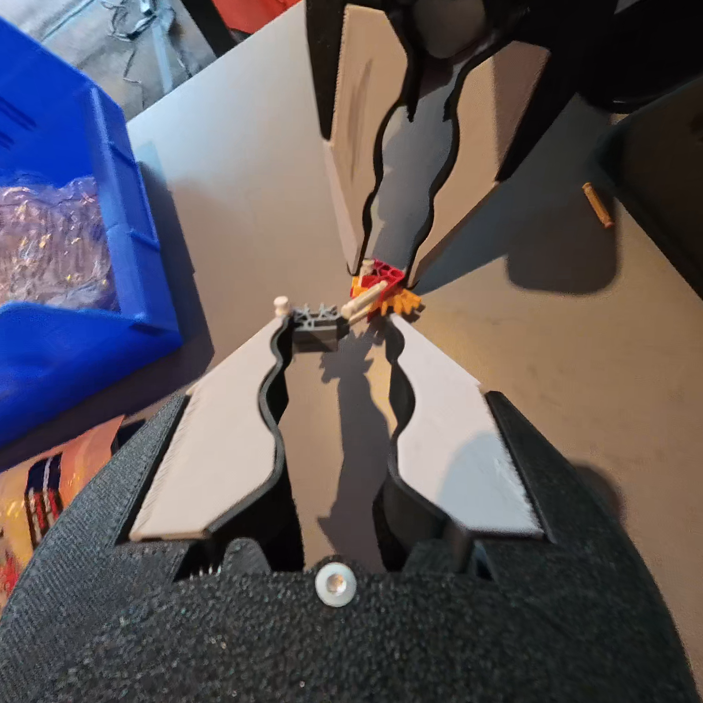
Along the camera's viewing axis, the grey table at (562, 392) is 0.167 m out.
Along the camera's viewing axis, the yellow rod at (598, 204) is 0.177 m out.
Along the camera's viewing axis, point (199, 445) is 0.077 m out.
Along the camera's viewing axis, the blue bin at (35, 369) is 0.188 m out.
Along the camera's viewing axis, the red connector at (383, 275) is 0.188 m out.
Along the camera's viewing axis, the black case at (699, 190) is 0.153 m out.
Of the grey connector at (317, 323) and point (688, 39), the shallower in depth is the grey connector at (317, 323).
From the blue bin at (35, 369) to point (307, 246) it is 0.167 m.
